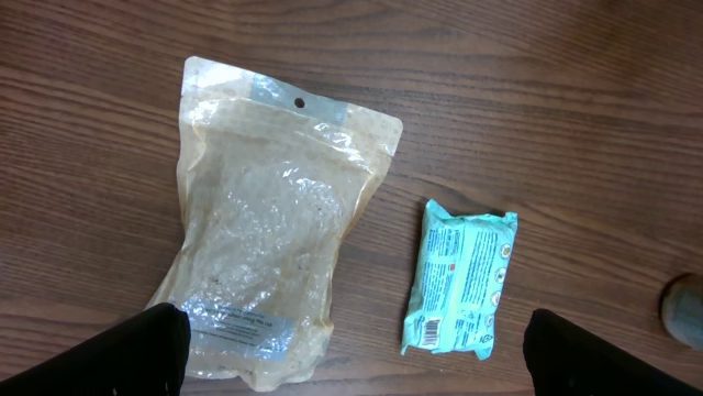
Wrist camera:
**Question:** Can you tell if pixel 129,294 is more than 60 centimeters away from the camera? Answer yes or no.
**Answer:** No

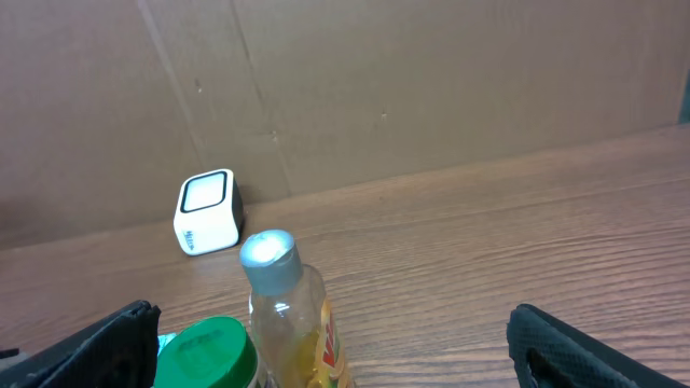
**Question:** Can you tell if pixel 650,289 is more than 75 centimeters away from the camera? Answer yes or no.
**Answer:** No

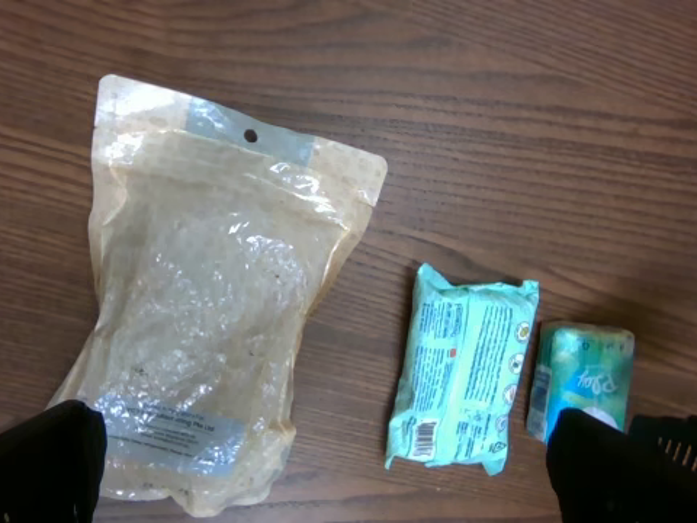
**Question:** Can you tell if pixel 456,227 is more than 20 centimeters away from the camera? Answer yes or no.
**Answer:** Yes

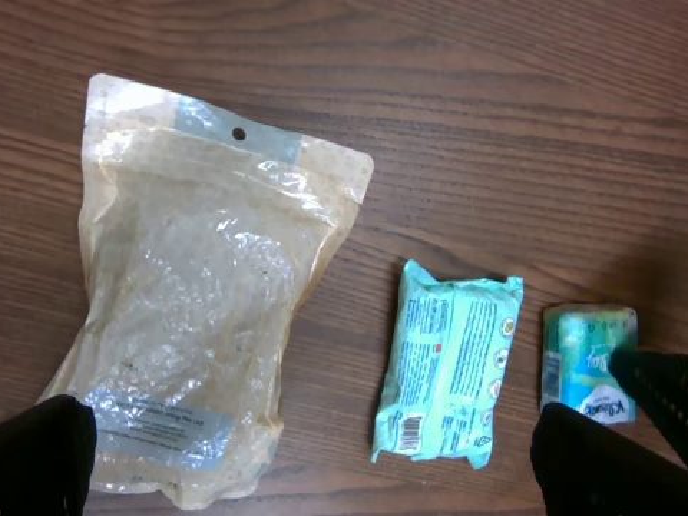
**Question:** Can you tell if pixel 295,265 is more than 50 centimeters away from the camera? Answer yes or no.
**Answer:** No

